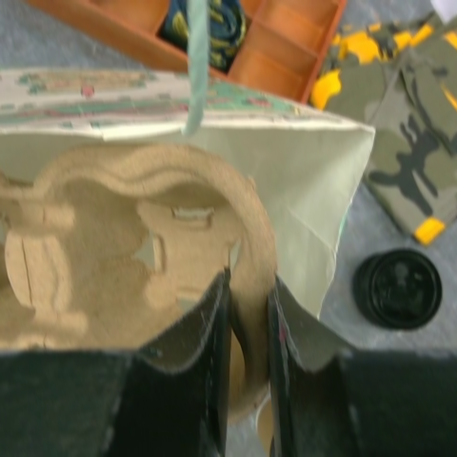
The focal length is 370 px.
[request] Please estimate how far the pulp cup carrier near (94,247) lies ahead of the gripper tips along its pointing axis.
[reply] 1.7 centimetres.
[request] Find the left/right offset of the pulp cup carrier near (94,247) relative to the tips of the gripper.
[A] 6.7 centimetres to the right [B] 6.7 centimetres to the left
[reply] [B] 6.7 centimetres to the left
